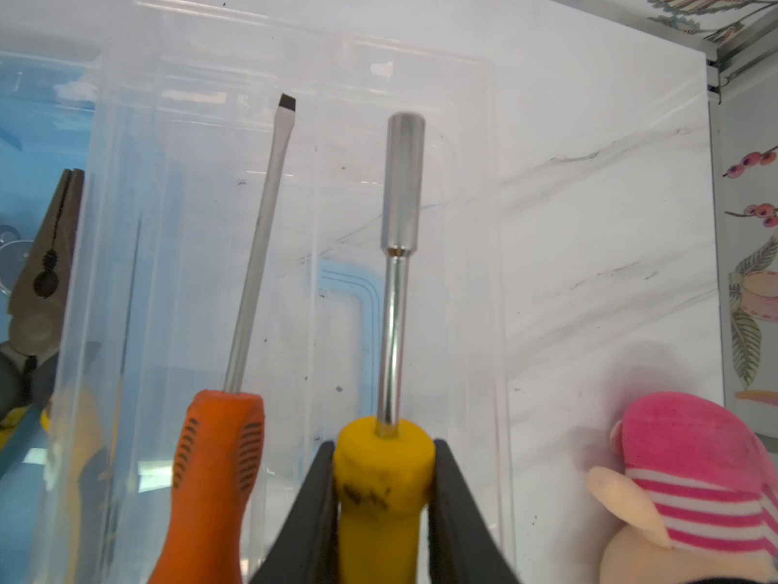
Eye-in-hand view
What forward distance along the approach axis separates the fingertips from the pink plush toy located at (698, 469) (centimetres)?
6.1
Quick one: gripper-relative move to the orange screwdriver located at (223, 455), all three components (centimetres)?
left: 4.0, up: 0.9, back: 0.4
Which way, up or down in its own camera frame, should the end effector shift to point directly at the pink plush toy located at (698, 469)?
down
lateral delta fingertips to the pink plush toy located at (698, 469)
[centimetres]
right: 19.2
